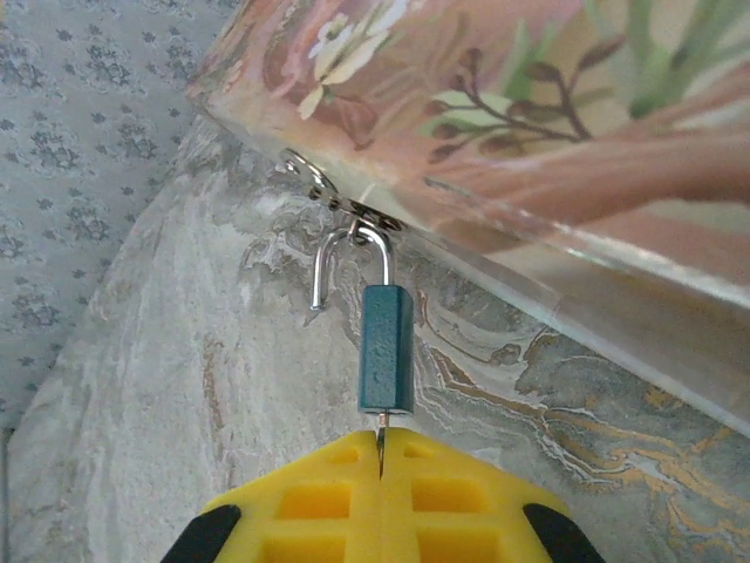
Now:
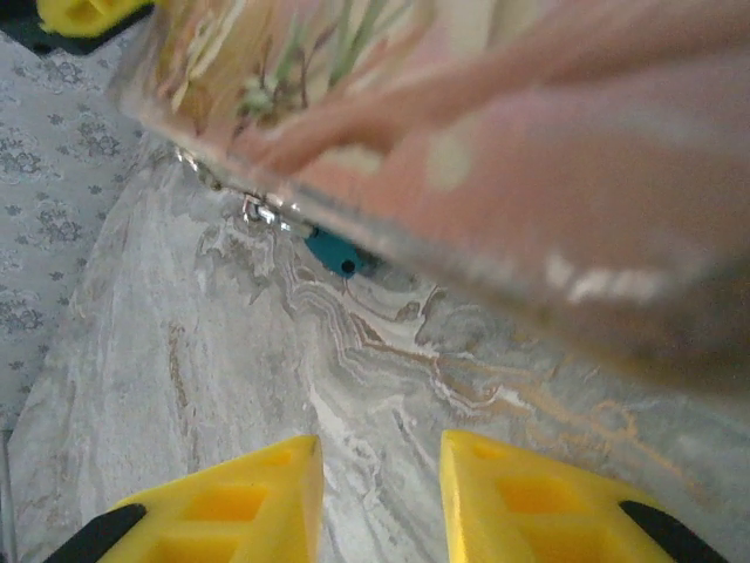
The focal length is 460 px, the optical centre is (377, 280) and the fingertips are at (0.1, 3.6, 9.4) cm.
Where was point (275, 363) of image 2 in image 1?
[335, 393]
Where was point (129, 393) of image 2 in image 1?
[153, 406]
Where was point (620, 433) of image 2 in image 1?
out of view
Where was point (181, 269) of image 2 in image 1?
[221, 280]
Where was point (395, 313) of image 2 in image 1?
[489, 355]
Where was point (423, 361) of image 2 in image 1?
[526, 413]
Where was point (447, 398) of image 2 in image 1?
[559, 458]
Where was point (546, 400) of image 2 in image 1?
[697, 477]
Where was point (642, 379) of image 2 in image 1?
out of view
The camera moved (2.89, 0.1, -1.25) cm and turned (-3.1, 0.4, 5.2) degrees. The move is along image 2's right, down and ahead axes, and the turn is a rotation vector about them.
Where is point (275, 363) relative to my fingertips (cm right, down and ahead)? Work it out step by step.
Match in image 1: (335, 393)
Lens distortion: small
Corrected for the turn = (335, 393) rotated by (3.1, -0.4, -5.2) degrees = (341, 370)
Shift in x = 341 - 275 = 66 px
Pixels from centre = 341 - 377 = -36 px
Depth = (focal length · move right - pixels from centre · move ahead) / shift = (460 · 2.89 - (-36) · (-1.25)) / 66 = (1329.4 - 45) / 66 = 1284.4 / 66 = 19.5 cm
Right of the camera = (x - centre x) · depth / focal length = (275 - 377) · 19.5 / 460 = -4.3 cm
Down from the camera = (y - centre y) · depth / focal length = (363 - 280) · 19.5 / 460 = 3.5 cm
Offset = (right, down, depth) - fingertips = (-4.3, 3.5, 19.5) - (0.1, 3.6, 9.4) = (-4.4, -0.1, 10.1) cm
Between the fingers? no
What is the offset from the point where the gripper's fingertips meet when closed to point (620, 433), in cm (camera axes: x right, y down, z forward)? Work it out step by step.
Match in image 1: out of view, so can't triangulate
Depth by eye ≈ 9.7 cm
Right of the camera = (x - centre x) · depth / focal length = (620 - 377) · 9.7 / 460 = 5.1 cm
Down from the camera = (y - centre y) · depth / focal length = (433 - 280) · 9.7 / 460 = 3.2 cm
Offset = (right, down, depth) - fingertips = (5.1, 3.2, 9.7) - (0.1, 3.6, 9.4) = (5.0, -0.4, 0.3) cm
Between the fingers? no
